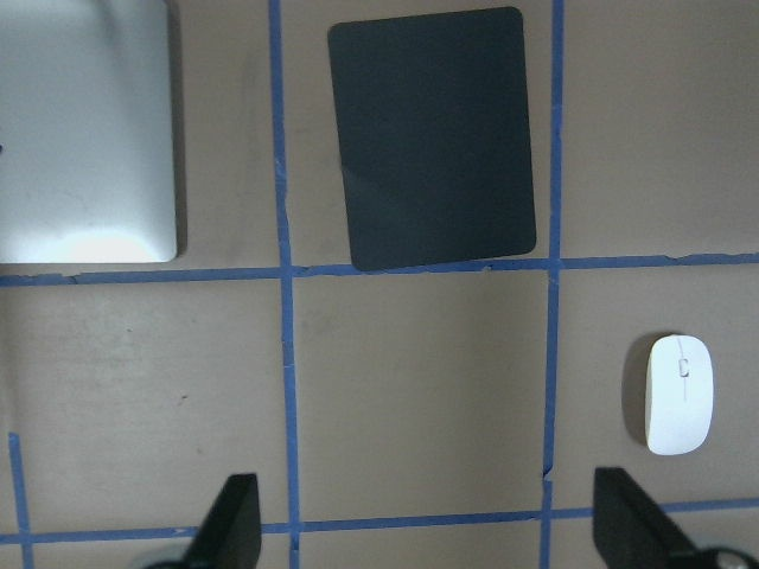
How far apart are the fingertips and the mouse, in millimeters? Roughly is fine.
The mouse is 414 millimetres away.
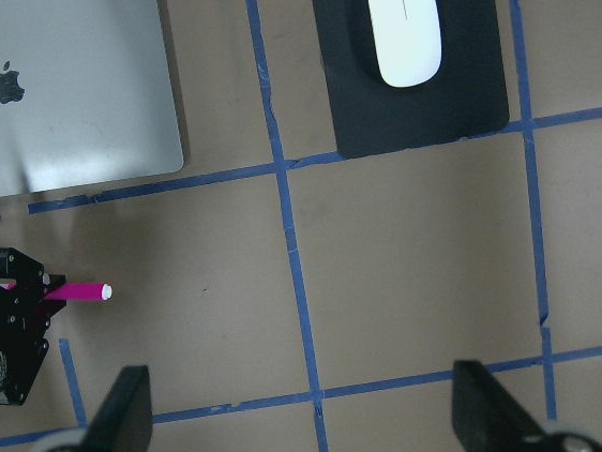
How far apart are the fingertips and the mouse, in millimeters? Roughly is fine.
The mouse is 368 millimetres away.
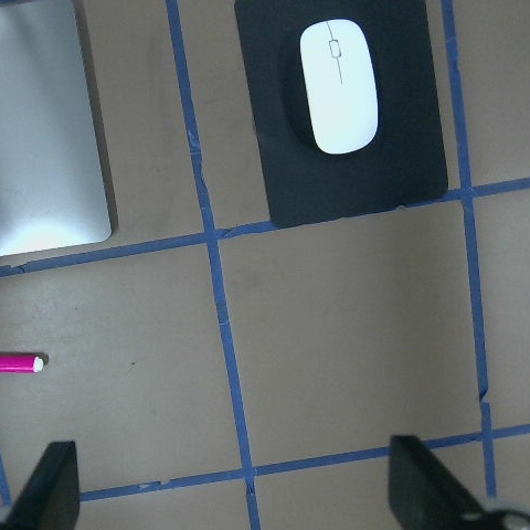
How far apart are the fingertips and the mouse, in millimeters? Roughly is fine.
The mouse is 373 millimetres away.
